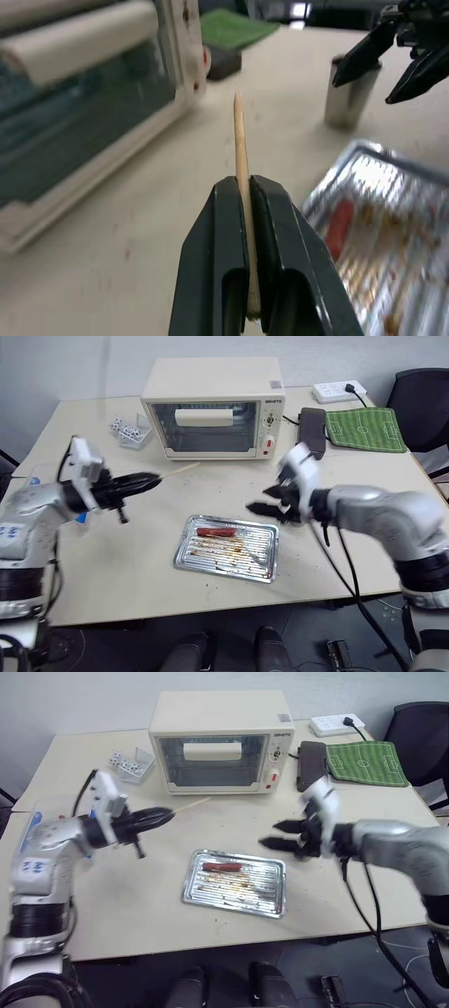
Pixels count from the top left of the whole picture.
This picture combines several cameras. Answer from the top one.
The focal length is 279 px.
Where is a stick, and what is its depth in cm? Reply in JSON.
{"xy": [240, 150], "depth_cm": 11.8}
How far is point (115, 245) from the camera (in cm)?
24.7
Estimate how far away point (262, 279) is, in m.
0.07
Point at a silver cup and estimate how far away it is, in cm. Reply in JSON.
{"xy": [349, 97], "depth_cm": 33.8}
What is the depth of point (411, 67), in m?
0.23
